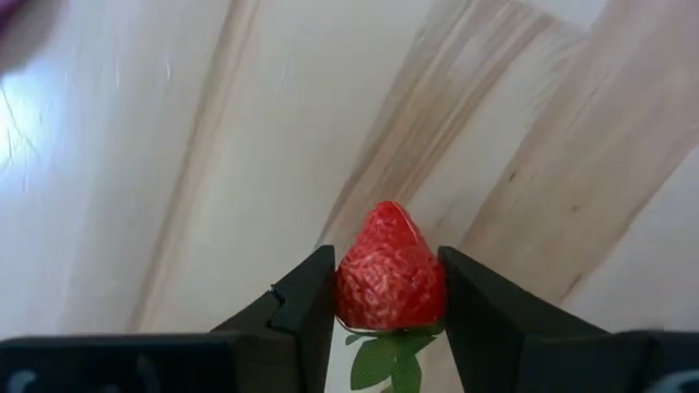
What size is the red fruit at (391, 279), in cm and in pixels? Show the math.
Physical span ≈ 3.4 cm
Opposite edges: (391, 202), (391, 329)
Apparent span = 329 - 202 = 127 px
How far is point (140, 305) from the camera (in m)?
0.15
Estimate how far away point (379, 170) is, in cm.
11.9
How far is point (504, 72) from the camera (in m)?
0.11
